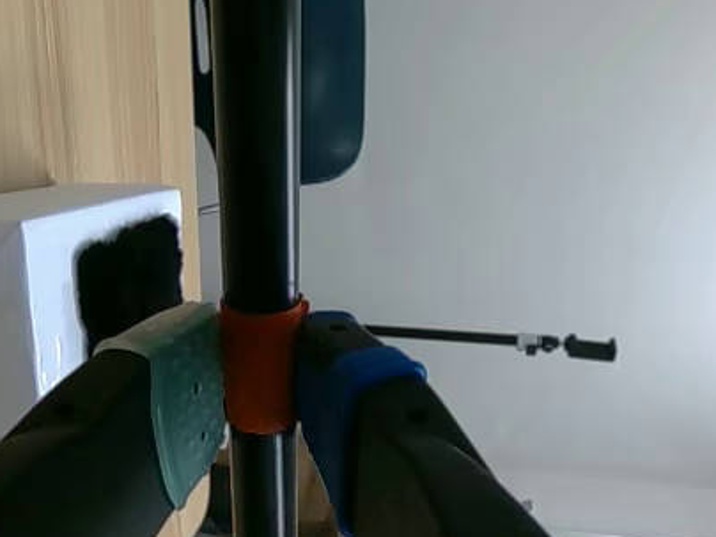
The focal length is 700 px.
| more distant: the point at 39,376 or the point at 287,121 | the point at 39,376 |
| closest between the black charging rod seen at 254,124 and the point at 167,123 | the black charging rod seen at 254,124 |
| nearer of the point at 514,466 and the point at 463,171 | the point at 463,171 |
